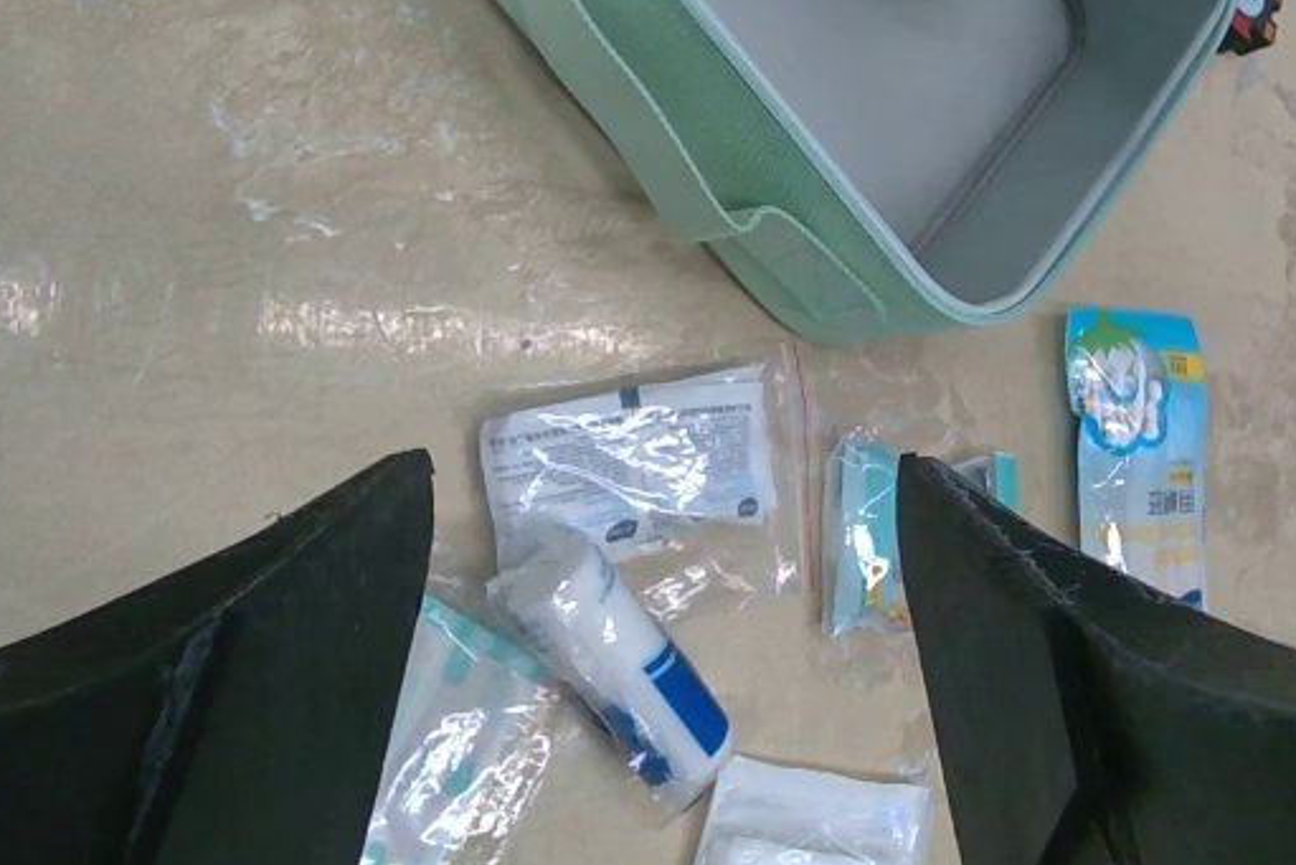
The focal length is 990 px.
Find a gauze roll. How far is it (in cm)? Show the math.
Location: (612, 645)
Endpoints: (513, 541), (717, 773)
Size in the image = sqrt((717 - 513)^2 + (773 - 541)^2) = 309 px
Actual size ≈ 9.3 cm
Depth = focal length * actual size / size in the image = 990 * 9.3 / 309 = 29.8 cm
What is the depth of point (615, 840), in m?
0.307
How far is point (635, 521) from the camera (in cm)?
31.2
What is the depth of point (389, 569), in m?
0.127
